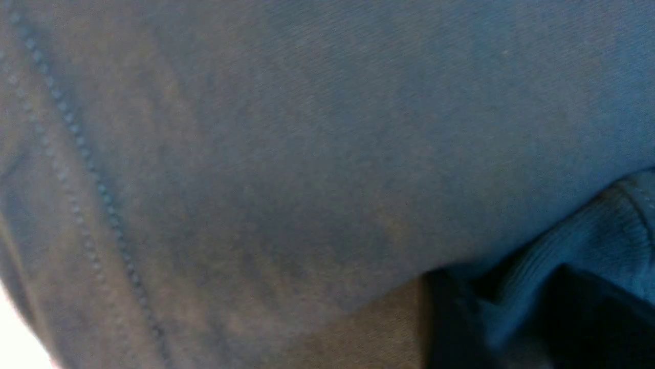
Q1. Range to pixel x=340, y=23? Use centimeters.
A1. 9.6 centimetres

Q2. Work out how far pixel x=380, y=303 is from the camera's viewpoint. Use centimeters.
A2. 11.0 centimetres

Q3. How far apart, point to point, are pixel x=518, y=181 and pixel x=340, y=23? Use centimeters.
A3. 5.3 centimetres

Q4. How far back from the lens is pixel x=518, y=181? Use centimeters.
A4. 10.4 centimetres

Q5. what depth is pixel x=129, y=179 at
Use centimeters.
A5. 9.9 centimetres

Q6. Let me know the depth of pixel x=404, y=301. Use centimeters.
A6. 11.0 centimetres

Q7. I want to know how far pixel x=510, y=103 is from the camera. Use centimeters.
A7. 10.3 centimetres

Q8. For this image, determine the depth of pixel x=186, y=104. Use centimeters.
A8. 9.6 centimetres

